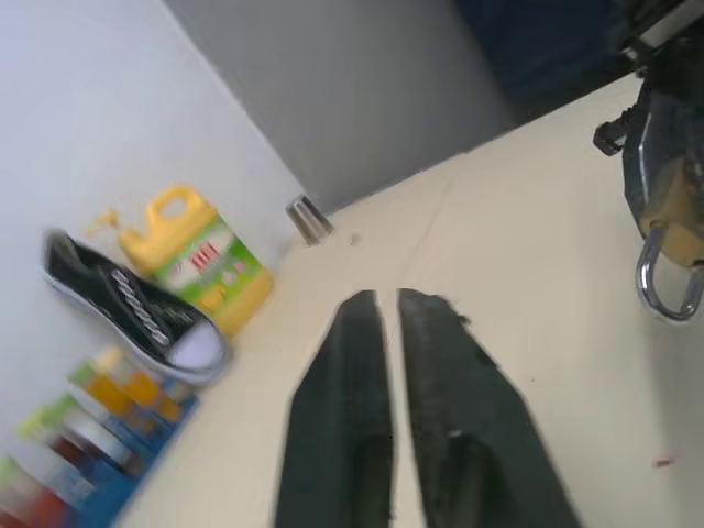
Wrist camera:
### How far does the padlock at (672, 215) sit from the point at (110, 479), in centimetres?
~51.8 centimetres

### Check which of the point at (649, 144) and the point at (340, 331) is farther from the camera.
The point at (649, 144)

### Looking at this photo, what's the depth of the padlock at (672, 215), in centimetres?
~11.1 centimetres

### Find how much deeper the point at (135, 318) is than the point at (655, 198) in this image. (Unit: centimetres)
~38.5 centimetres

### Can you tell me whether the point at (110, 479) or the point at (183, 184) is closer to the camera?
The point at (110, 479)

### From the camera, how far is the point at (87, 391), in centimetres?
~44.8 centimetres

